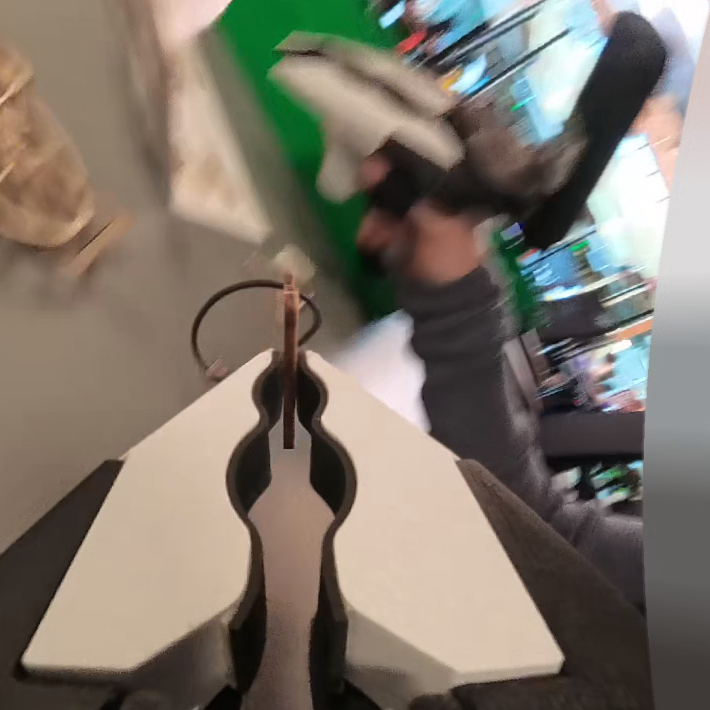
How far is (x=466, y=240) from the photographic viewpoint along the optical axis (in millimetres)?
349

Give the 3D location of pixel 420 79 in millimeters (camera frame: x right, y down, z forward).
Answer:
(33, -151, 334)

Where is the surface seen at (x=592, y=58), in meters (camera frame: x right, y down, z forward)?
(0.116, -0.146, 0.311)

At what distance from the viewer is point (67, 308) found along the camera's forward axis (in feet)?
0.583

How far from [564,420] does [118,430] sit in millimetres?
1277

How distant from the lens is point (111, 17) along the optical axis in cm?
29.3

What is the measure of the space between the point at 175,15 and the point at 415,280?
22.9 centimetres

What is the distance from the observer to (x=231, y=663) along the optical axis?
6.5cm

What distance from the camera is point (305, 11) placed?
1.393 feet

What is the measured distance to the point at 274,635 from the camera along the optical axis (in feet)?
0.645

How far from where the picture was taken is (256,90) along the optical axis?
0.453 meters

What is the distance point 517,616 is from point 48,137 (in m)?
0.207

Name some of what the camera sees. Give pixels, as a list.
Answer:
- black ring [252,325]

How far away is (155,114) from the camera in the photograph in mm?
250
